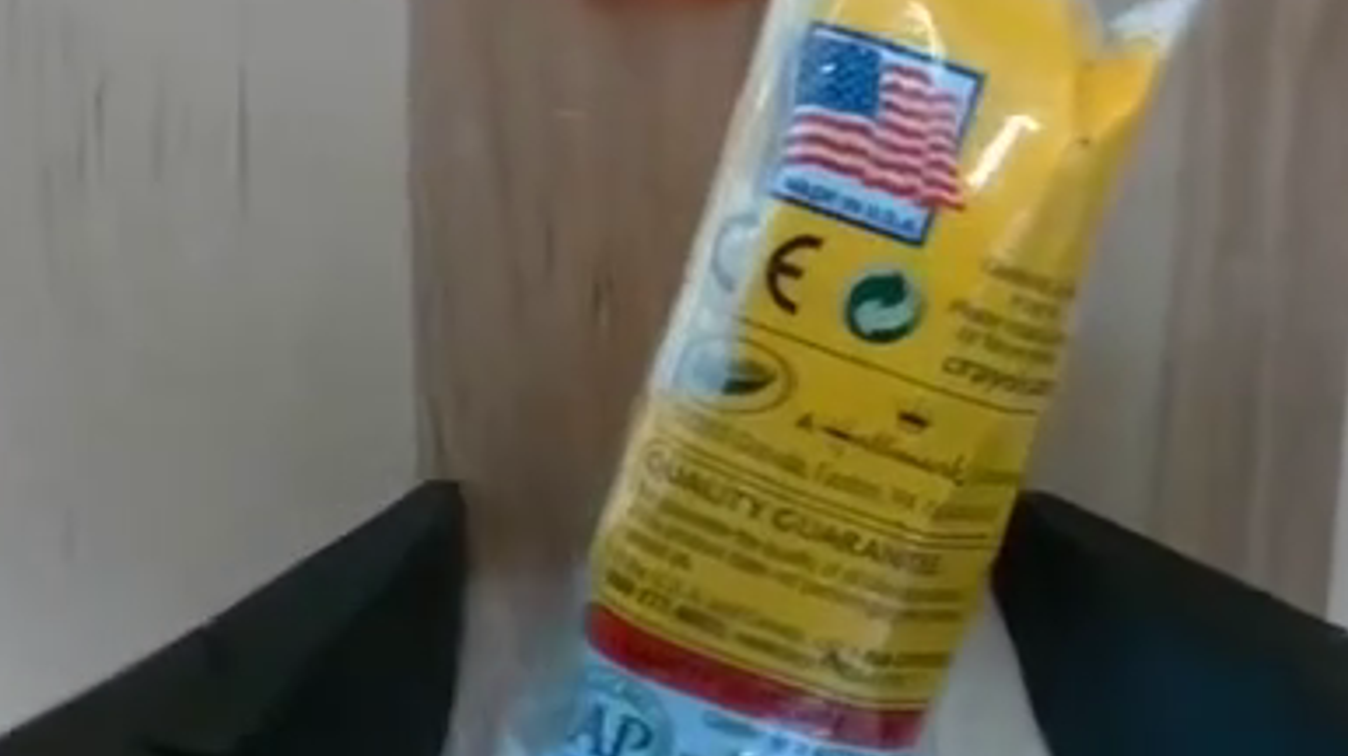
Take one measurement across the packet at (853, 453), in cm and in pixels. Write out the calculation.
Real size ~ 3.1 cm
Edge pixels: (647, 380), (1010, 510)
Size in the image = sqrt((1010 - 647)**2 + (510 - 380)**2) = 386 px
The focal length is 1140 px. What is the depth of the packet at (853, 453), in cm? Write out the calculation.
Depth = focal length * real size / size in the image = 1140 * 3.1 / 386 = 9.2 cm
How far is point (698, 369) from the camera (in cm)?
8.9
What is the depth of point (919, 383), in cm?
8.6
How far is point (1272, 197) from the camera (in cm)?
10.5
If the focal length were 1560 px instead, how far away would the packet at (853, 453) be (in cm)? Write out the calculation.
Depth = focal length * real size / size in the image = 1560 * 3.1 / 386 = 12.5 cm
